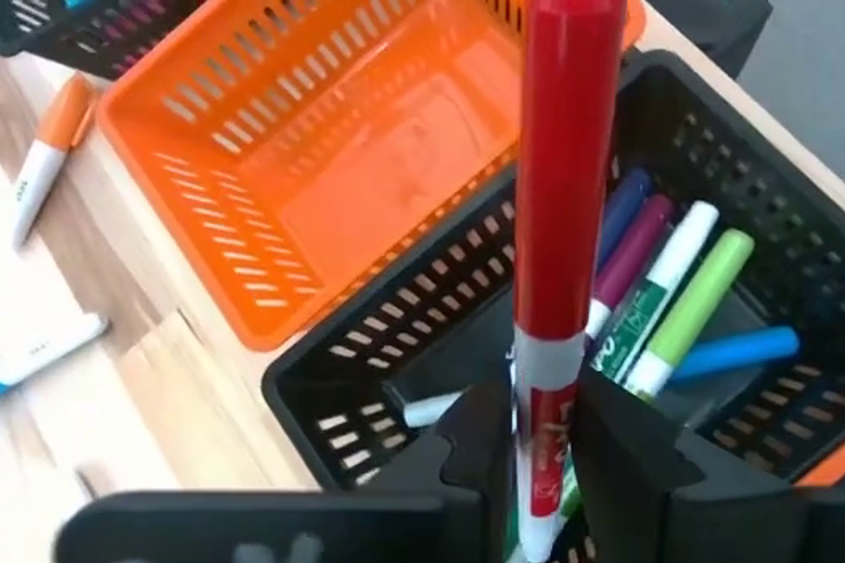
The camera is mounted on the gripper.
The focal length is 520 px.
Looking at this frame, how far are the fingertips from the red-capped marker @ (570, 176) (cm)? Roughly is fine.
6

